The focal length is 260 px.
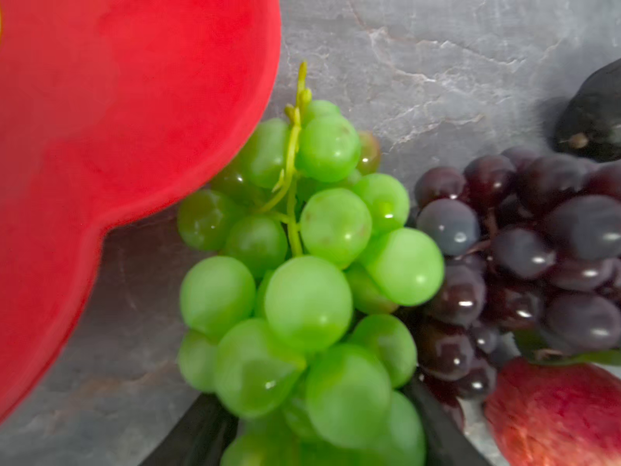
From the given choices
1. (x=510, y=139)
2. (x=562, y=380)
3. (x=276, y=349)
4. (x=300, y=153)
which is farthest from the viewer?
(x=510, y=139)

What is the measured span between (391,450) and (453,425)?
2.0cm

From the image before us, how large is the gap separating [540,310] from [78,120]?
18.2 cm

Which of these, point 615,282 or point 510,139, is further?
point 510,139

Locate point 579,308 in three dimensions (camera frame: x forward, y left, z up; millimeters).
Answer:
(90, -91, -24)

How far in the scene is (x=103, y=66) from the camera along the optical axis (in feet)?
0.325

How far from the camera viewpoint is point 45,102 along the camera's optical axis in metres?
0.094

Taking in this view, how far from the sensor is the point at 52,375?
3.60 inches

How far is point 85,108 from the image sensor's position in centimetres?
9.7

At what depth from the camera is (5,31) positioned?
0.093 meters

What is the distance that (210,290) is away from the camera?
61mm

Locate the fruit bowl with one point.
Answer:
(133,120)

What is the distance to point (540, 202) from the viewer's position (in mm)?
88

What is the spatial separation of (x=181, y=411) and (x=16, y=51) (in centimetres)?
13.8

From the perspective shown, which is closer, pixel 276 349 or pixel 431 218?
pixel 276 349

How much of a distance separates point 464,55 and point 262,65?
0.143 metres

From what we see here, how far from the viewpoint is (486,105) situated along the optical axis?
0.151 m

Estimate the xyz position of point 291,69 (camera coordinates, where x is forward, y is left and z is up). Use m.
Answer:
(0.123, 0.009, 0.072)
